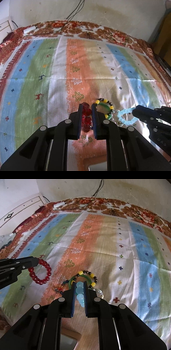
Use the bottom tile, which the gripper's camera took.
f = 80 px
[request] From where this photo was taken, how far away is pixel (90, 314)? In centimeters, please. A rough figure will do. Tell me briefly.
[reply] About 7 centimetres from the camera.
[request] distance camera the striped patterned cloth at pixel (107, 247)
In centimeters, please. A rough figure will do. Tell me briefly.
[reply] The camera is 34 centimetres from the striped patterned cloth at pixel (107, 247).
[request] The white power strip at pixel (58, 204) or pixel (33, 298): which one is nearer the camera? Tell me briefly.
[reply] Pixel (33, 298).
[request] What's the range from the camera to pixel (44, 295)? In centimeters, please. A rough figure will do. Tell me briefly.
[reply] 23 centimetres, roughly.
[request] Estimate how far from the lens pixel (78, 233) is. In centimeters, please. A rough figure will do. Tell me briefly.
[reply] Around 41 centimetres.
